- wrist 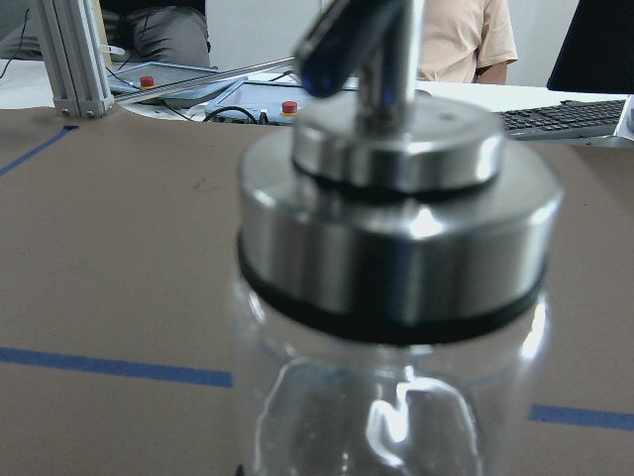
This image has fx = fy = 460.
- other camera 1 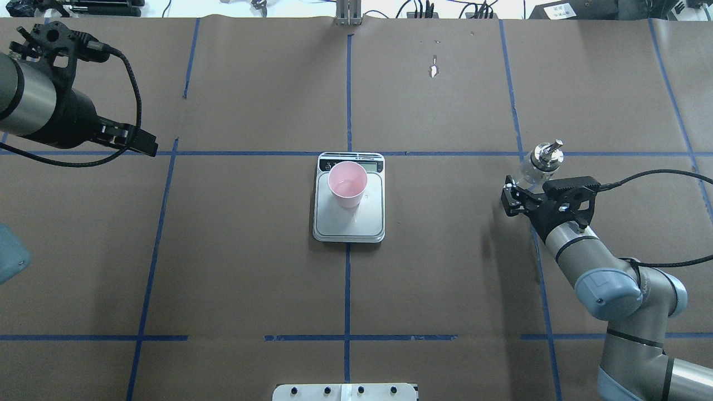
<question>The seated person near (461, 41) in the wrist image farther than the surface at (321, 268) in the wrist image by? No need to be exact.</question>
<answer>Looks like 112 centimetres.</answer>
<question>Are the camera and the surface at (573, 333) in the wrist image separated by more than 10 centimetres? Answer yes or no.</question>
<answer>yes</answer>
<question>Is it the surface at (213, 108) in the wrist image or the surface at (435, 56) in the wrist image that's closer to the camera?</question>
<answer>The surface at (213, 108) in the wrist image is closer.</answer>
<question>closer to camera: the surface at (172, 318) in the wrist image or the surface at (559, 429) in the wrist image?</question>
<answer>I'd say the surface at (559, 429) in the wrist image.</answer>
